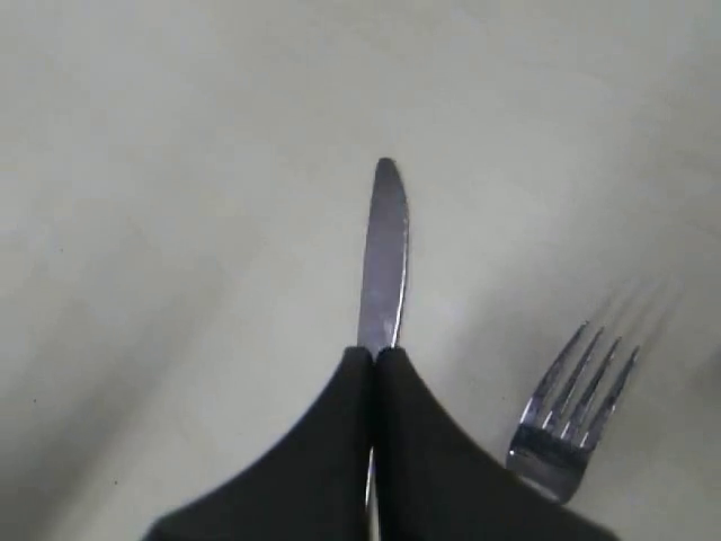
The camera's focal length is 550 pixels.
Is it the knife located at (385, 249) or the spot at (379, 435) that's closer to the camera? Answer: The spot at (379, 435) is nearer.
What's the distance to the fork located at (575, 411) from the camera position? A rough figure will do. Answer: Roughly 20 cm.
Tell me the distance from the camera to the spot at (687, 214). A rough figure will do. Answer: It's roughly 19 cm from the lens.
